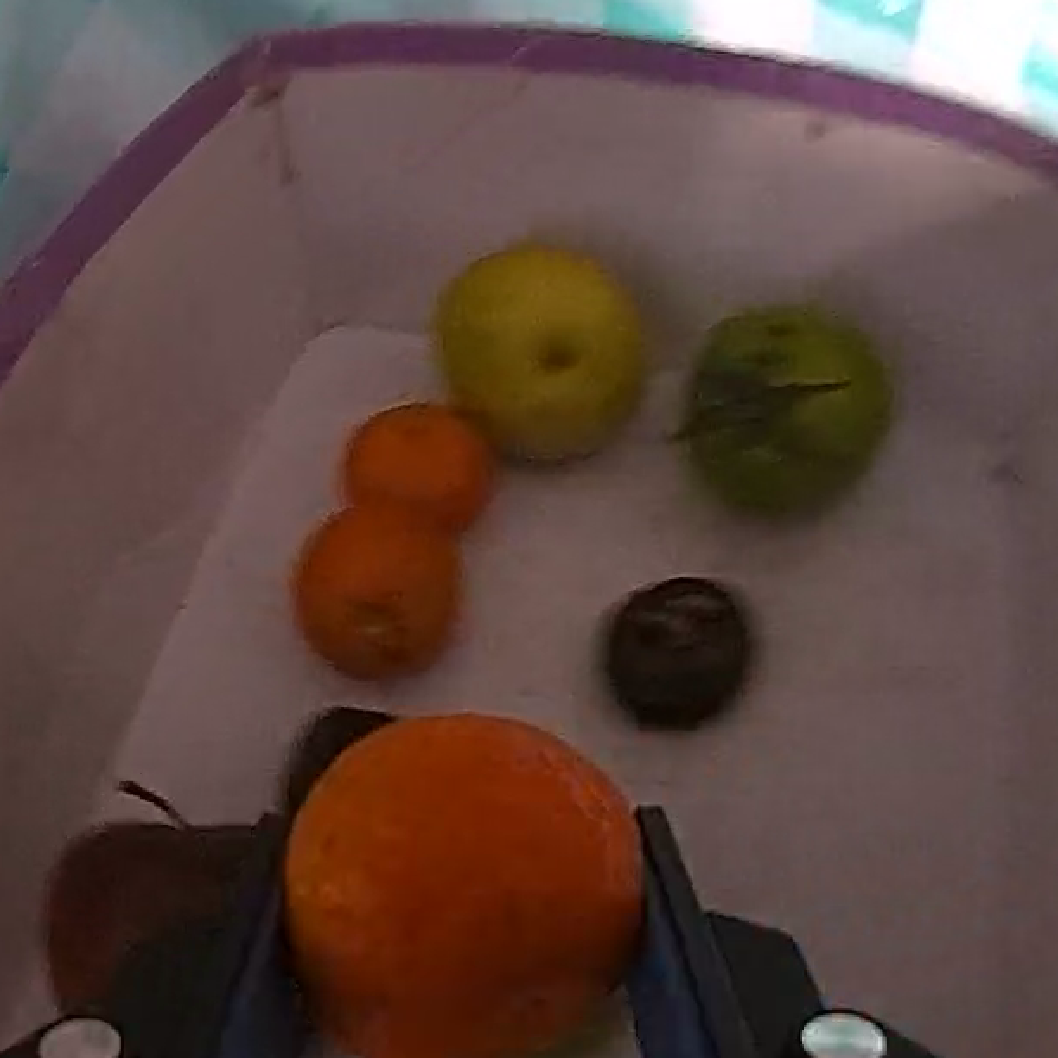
Does the green fruit at [785, 408] measure wider than 0.1 meters?
(A) Yes
(B) No
Answer: B
quick one: in the image, would the green fruit at [785, 408] go down or up to get to the purple-rimmed white bin at [647, 54]?
(A) up
(B) down
Answer: A
Would the yellow apple be narrow enough for fingers opened to 0.05 meters?
(A) Yes
(B) No
Answer: B
To bring the yellow apple to the green fruit at [785, 408], should the robot move it toward the left or the right side of the image?
(A) left
(B) right
Answer: B
Please state how far the purple-rimmed white bin at [647, 54] has to travel left/right, up/down and forward/back, in directions relative to the camera, to get to the yellow apple at [538, 348].
(A) right 0.03 meters, up 0.08 meters, forward 0.03 meters
(B) right 0.03 meters, down 0.08 meters, forward 0.03 meters
(C) left 0.03 meters, up 0.08 meters, forward 0.03 meters
(D) left 0.03 meters, down 0.08 meters, forward 0.03 meters
Answer: D
